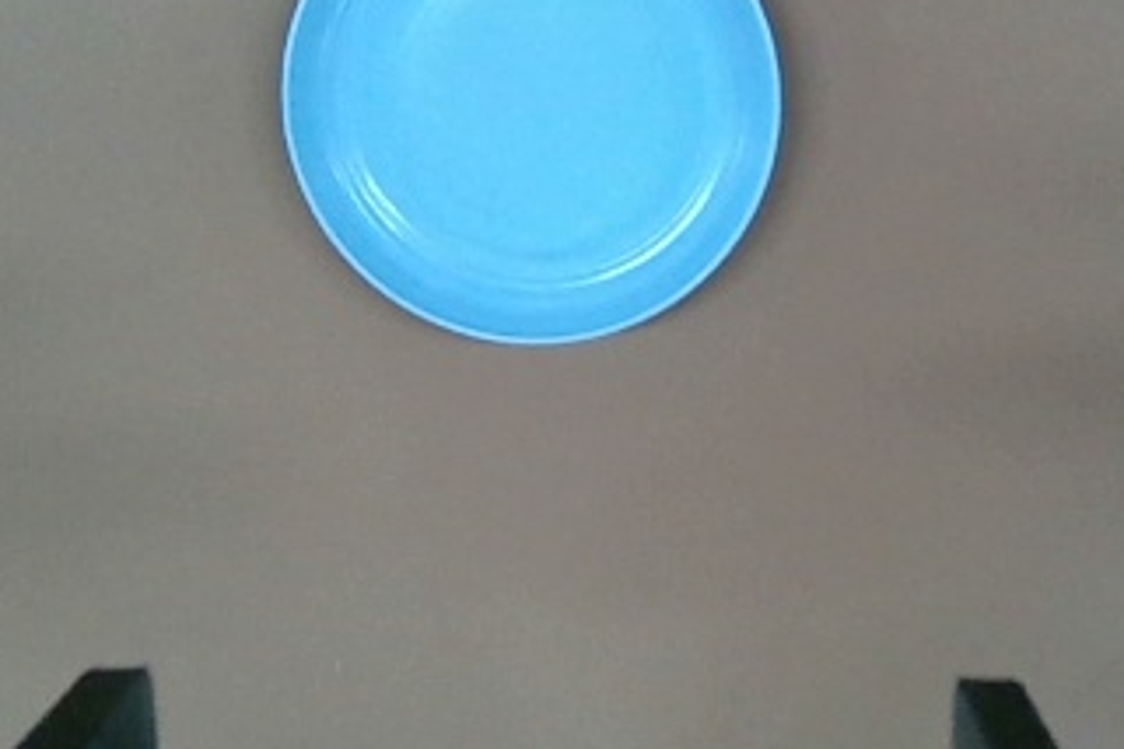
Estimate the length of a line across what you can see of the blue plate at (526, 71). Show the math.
Real size ≈ 19.7 cm
Edge pixels: (285, 96), (779, 96)
Size in pixels = 779 − 285 = 494 px
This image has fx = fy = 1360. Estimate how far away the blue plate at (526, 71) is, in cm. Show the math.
Depth = focal length × real size ÷ size in pixels = 1360 × 19.7 ÷ 494 = 54.2 cm
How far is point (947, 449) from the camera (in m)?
0.591
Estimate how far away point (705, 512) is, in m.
0.600
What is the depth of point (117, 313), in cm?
58.4
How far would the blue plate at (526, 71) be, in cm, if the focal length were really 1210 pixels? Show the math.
Depth = focal length × real size ÷ size in pixels = 1210 × 19.7 ÷ 494 = 48.3 cm
